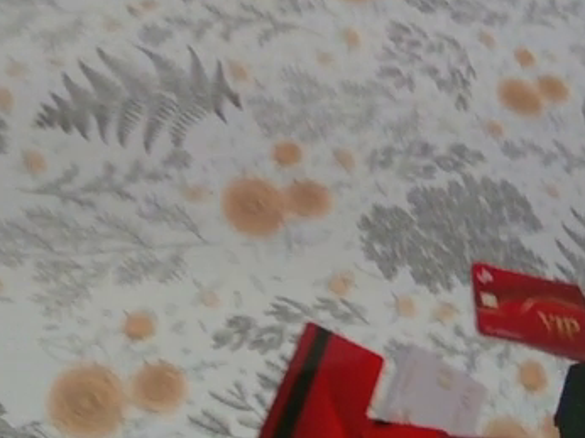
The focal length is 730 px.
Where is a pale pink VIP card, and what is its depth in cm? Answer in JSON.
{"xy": [431, 394], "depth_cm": 45.4}
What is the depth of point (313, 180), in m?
0.534
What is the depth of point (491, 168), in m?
0.577
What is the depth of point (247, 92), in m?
0.571
